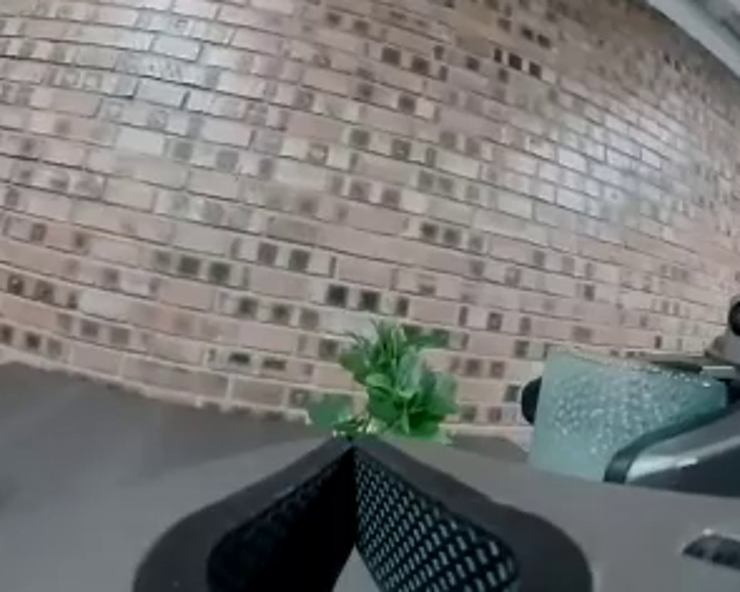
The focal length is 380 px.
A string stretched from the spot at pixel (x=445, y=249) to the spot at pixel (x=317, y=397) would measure 45.0 cm.
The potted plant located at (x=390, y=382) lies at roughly 52.8 cm from the camera.
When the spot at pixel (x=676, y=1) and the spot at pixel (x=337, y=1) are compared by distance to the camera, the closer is the spot at pixel (x=337, y=1).
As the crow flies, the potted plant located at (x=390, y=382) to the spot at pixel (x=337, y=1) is 89.3 cm.
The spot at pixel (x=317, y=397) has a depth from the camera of 83.8 cm.
